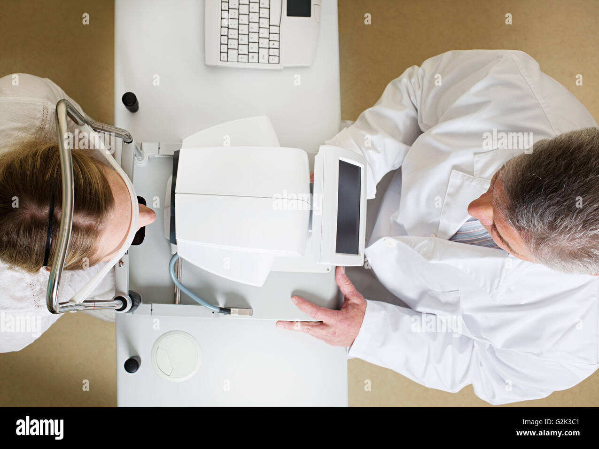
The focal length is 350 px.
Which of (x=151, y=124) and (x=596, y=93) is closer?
(x=151, y=124)

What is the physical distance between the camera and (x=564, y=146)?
2.00ft

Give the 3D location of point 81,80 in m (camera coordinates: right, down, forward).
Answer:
(-0.95, -0.63, 1.51)

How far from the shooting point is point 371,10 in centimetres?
161

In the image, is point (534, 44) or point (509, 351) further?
point (534, 44)

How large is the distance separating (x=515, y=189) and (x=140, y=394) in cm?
97

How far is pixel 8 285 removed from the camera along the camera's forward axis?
82 cm

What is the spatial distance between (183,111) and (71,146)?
0.28 m

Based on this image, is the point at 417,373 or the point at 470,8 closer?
the point at 417,373

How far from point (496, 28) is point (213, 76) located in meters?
1.46

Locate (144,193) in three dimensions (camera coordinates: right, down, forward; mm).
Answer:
(-374, -74, 837)

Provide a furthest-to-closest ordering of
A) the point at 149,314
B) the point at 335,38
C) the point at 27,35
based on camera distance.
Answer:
1. the point at 27,35
2. the point at 335,38
3. the point at 149,314

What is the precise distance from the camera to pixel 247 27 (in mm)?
881

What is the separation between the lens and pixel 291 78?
0.93m

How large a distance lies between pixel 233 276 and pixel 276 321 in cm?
23

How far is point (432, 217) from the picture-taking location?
962 mm

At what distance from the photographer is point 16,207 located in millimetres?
592

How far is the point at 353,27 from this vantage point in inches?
63.5

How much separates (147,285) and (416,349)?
2.35 feet

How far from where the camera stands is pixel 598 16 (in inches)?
65.5

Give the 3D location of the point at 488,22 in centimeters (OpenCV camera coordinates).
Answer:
(89, -95, 164)

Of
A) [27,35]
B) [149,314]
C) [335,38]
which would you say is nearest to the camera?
[149,314]

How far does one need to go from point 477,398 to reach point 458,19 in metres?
1.73
